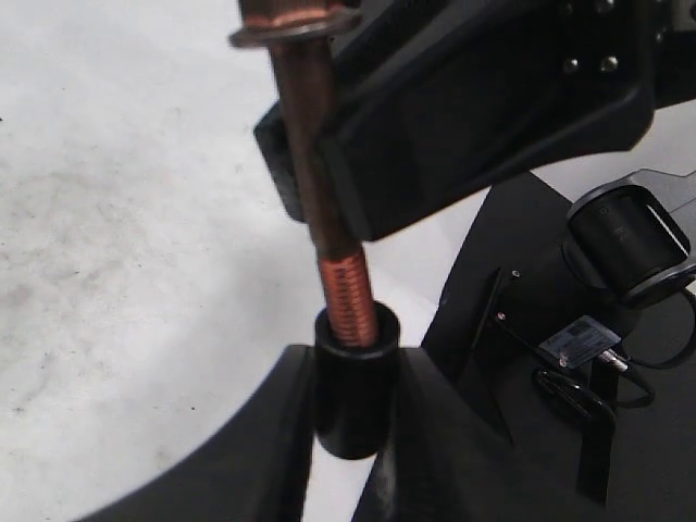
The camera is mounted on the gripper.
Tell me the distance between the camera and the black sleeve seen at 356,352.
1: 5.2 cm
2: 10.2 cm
2

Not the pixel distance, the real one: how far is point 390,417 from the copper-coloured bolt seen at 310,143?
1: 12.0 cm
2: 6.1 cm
2

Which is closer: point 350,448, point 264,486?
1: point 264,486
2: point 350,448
1

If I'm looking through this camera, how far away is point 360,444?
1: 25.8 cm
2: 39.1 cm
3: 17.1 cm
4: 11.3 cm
4

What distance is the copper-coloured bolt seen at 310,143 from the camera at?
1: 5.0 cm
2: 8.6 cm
2

